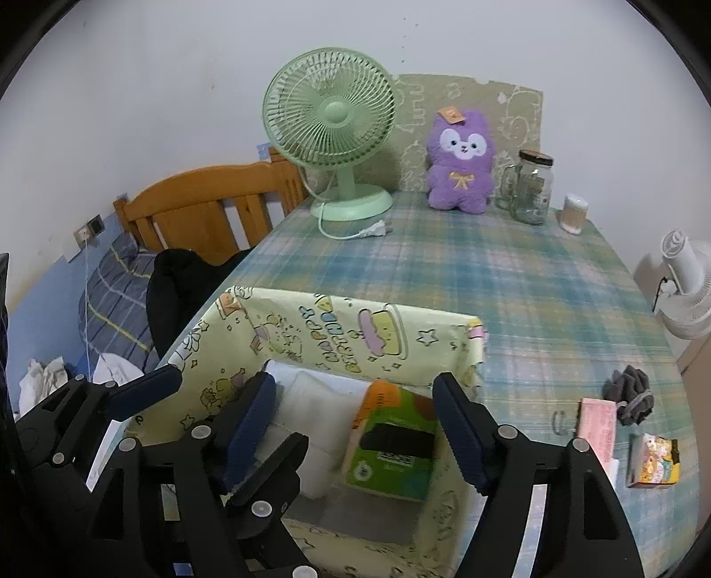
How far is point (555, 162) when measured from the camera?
41.8 centimetres

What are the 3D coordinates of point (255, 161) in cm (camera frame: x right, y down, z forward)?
(-25.6, -37.9, 61.4)

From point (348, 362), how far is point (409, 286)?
161 mm

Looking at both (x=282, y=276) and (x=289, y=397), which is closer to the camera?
(x=289, y=397)

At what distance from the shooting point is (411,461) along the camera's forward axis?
139 mm

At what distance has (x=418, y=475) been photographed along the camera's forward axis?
0.135 metres

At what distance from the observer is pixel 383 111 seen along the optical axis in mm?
349

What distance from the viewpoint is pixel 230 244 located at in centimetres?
81.8

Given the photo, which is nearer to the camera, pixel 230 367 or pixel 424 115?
pixel 230 367

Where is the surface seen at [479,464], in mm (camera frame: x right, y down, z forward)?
(37, 47, 65)

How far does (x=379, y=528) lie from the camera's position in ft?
0.456

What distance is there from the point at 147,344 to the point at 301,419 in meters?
0.711

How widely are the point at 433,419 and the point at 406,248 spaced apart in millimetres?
289

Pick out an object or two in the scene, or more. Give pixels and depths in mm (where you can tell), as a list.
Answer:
- green fan [331,129]: 345 mm
- purple plush [462,165]: 425 mm
- small printed carton [653,460]
- pink packet [598,423]
- glass jar [531,187]
- plaid worktop [511,285]: 315 mm

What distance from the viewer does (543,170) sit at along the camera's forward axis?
361 mm

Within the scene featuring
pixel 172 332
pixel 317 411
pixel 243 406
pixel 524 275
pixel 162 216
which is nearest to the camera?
pixel 243 406

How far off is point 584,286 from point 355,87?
44.6 cm

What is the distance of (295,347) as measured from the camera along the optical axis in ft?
0.727
